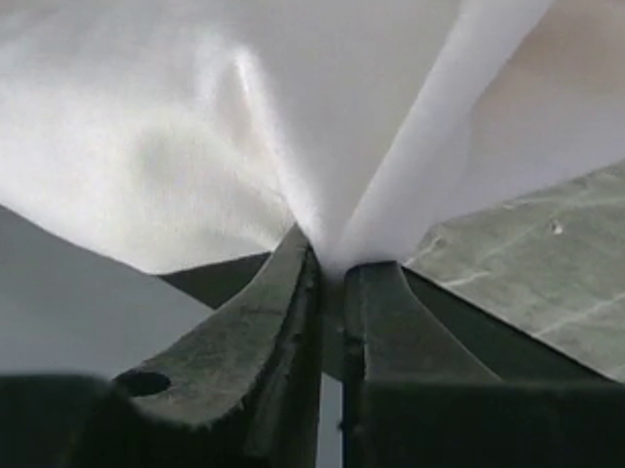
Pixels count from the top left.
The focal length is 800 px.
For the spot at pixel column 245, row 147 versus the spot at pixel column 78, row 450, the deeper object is the spot at pixel column 245, row 147.
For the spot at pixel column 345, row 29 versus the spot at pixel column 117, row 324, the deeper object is the spot at pixel column 117, row 324.
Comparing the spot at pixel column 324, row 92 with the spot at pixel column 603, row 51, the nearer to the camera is the spot at pixel column 324, row 92.
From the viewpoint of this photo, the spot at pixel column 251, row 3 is 0.160 metres away.
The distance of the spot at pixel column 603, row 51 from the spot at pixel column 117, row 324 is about 0.465 metres.
